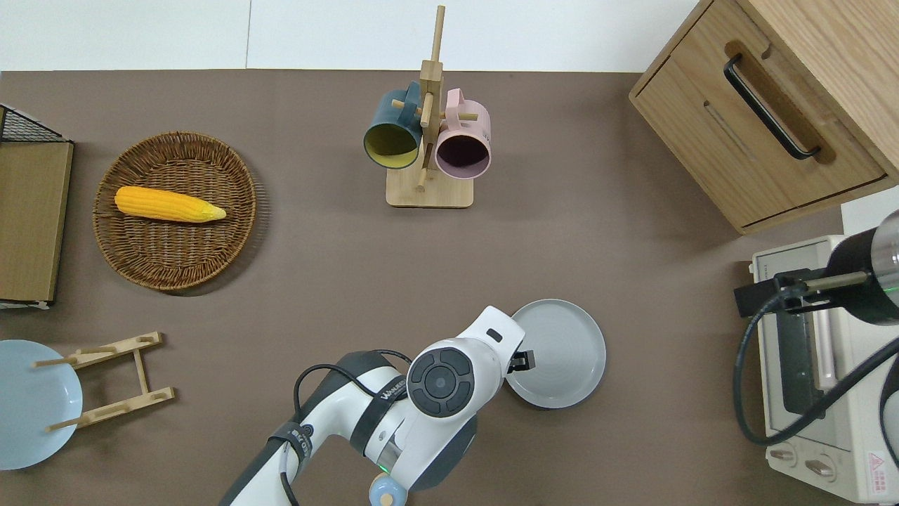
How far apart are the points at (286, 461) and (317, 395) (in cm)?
8.1
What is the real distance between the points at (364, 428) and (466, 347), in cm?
14.3
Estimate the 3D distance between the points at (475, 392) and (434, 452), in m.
0.081
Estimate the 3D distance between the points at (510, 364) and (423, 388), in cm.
25.8
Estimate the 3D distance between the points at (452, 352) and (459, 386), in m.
0.035
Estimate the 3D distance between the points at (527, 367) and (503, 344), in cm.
11.1
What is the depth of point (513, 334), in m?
0.630
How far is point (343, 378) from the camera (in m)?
0.546
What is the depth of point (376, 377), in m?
0.553
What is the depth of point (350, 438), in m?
0.545
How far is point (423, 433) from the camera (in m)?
0.498
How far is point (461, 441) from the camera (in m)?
0.521
